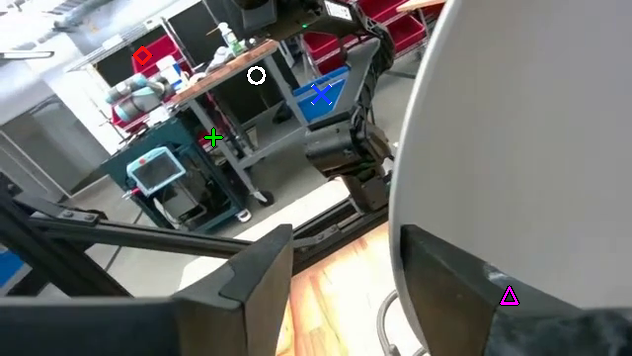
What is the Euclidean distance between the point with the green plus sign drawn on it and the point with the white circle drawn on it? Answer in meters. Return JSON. {"answer_m": 1.10}
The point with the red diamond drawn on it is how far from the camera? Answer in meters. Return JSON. {"answer_m": 3.32}
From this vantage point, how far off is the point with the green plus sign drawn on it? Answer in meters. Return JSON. {"answer_m": 2.13}
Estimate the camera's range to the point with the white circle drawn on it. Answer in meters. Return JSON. {"answer_m": 2.98}
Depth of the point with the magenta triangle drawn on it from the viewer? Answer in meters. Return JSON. {"answer_m": 0.06}
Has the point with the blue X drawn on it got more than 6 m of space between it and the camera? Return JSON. {"answer": false}
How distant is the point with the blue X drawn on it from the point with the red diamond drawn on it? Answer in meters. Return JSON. {"answer_m": 2.26}
